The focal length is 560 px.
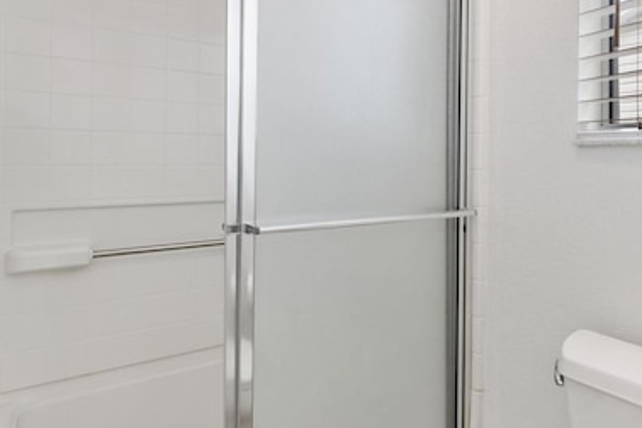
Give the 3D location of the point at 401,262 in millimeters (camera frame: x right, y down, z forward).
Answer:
(224, 129, 1544)

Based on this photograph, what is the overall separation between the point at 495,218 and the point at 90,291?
1.46 m

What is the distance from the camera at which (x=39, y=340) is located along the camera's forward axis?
2069 mm

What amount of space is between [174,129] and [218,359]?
934 millimetres

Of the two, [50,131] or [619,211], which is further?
[50,131]

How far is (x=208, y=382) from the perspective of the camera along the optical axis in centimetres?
233

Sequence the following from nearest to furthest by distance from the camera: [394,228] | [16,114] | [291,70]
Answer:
[291,70] → [394,228] → [16,114]

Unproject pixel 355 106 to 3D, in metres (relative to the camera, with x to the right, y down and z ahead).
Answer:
(0.09, -0.27, 1.38)

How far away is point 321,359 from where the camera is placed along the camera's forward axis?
141cm

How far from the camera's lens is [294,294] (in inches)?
53.0

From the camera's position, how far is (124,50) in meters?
2.15

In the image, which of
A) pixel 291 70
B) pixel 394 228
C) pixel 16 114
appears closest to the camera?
pixel 291 70

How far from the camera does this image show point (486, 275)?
5.38 feet

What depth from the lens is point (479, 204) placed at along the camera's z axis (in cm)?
163

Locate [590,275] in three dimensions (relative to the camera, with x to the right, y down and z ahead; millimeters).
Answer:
(669, 153, 1363)

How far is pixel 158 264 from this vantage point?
90.6 inches

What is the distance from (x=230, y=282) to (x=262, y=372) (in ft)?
0.73

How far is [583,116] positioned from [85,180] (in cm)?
168

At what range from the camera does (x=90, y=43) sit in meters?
2.08

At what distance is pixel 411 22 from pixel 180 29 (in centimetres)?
115

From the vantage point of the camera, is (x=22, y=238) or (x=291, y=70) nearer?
(x=291, y=70)

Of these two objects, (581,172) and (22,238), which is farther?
(22,238)

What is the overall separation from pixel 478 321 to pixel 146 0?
169 cm
